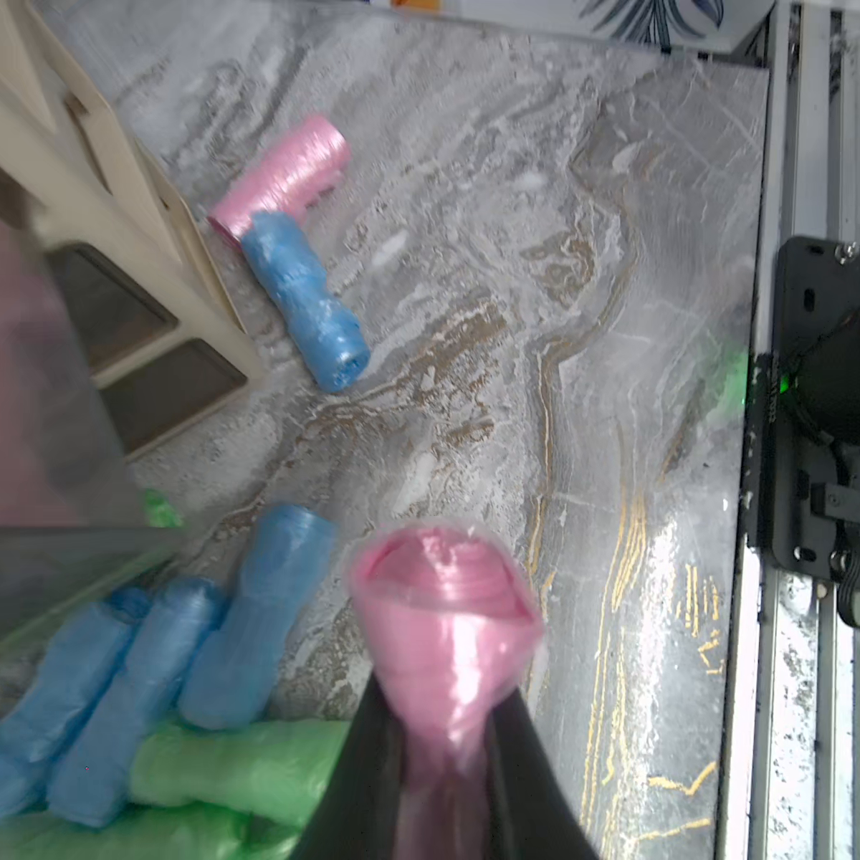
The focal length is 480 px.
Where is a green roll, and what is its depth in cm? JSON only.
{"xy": [200, 831], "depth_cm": 21.8}
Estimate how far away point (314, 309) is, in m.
0.28
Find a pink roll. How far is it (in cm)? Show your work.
Position in the image: (300, 168)
Endpoints: (228, 239), (341, 134)
Apparent size = √((341 − 228)² + (239 − 134)²) = 154 px
Actual size ≈ 10.5 cm
Distance from the camera = focal length × actual size / apparent size = 480 × 10.5 / 154 = 32.7 cm
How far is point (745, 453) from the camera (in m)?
0.28
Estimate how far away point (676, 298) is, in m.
0.31
